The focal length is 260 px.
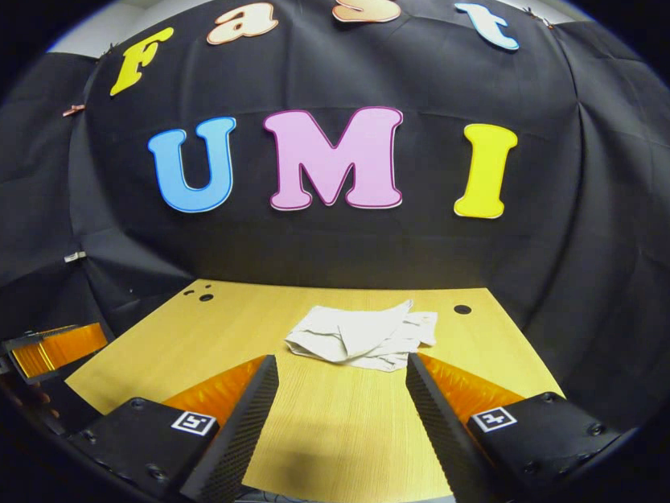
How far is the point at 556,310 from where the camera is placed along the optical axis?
588mm

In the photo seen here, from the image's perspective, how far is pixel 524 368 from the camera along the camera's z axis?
416 millimetres

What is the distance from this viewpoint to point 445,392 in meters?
0.098

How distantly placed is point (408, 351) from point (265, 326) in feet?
1.256

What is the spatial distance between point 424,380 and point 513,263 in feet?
2.686

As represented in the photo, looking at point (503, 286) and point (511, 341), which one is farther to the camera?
point (503, 286)

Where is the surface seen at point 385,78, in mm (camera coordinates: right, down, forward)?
(133, -522, 533)

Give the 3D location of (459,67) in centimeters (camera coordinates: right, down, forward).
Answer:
(34.5, -58.2, 47.7)

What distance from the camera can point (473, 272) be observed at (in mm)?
764

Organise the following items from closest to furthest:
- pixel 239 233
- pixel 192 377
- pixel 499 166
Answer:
1. pixel 192 377
2. pixel 499 166
3. pixel 239 233

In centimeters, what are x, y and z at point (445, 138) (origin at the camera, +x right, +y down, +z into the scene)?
(29.9, -34.6, 58.8)

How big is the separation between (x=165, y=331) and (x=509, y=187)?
1123mm

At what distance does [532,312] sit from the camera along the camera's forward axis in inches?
27.23

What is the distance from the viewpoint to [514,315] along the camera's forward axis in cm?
74.7

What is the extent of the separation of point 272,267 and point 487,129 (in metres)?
0.833

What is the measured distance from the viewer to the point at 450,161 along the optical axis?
616mm

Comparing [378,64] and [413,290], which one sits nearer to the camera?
[378,64]

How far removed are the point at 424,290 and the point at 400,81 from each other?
0.733 meters

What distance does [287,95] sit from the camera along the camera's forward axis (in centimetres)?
58.1

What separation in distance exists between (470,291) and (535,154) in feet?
1.828

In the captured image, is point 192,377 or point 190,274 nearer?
point 192,377

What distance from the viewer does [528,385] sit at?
0.362m

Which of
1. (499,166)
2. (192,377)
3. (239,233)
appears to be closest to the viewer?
(192,377)
